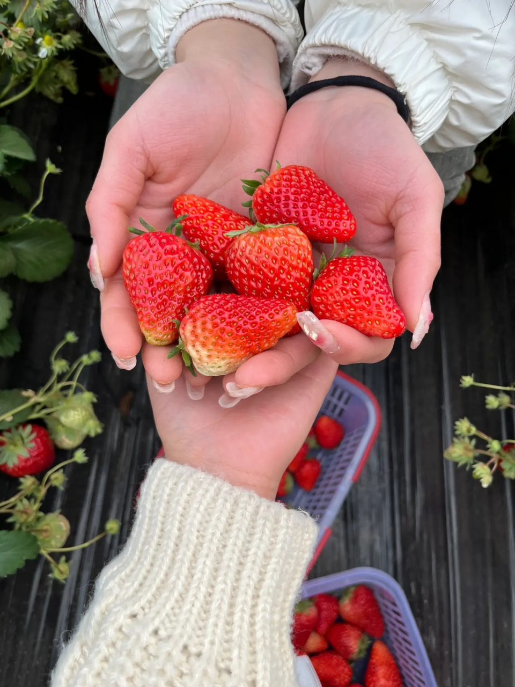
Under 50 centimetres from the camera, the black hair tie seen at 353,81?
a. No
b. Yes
b. Yes
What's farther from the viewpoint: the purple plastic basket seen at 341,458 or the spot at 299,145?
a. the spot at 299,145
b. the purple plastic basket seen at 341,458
b. the purple plastic basket seen at 341,458
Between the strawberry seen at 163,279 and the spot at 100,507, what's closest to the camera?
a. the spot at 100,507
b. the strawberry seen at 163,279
b. the strawberry seen at 163,279
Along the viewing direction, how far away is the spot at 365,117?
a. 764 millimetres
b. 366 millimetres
b. 366 millimetres
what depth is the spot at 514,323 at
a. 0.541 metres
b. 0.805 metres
a. 0.541 metres
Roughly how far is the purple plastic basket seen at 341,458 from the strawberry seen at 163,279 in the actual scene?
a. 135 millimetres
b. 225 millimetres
b. 225 millimetres
